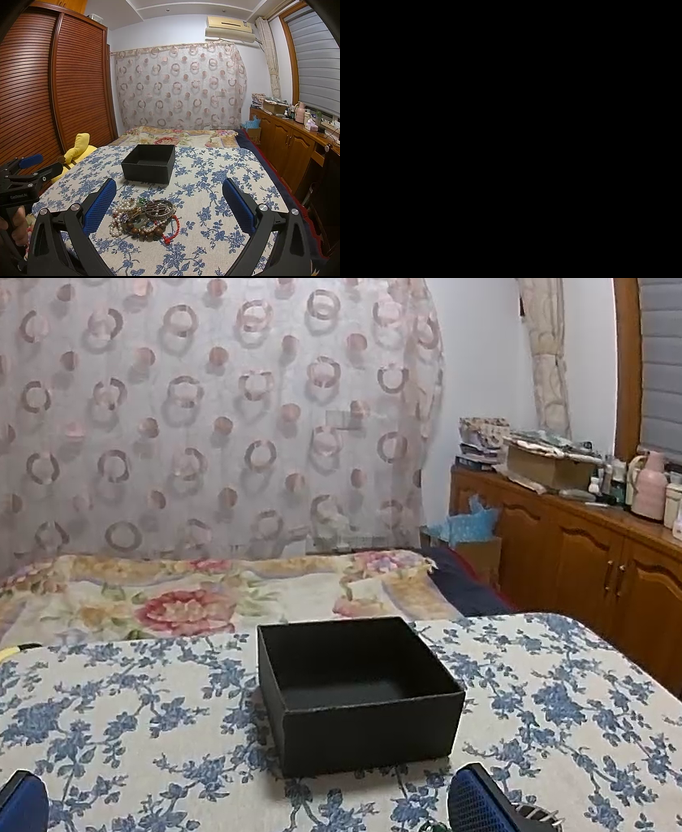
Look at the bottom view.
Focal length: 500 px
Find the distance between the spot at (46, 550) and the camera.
6.5 feet
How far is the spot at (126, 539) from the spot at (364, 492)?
3.7 feet
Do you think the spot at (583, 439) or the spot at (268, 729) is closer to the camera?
the spot at (268, 729)
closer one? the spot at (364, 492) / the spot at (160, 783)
the spot at (160, 783)
